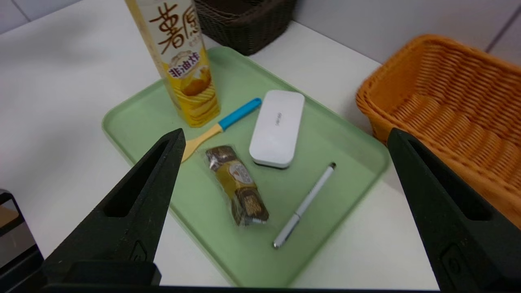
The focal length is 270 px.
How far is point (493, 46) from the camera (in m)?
0.35
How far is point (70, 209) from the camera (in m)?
0.35
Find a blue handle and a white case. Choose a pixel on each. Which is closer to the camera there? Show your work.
Blue handle: pixel (250, 106), depth ~ 41.0 cm
White case: pixel (275, 132), depth ~ 36.4 cm
Compare the depths: 36.4 < 41.0
Closer: white case
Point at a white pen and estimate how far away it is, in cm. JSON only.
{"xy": [292, 223], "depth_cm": 31.6}
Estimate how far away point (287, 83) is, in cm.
44.5
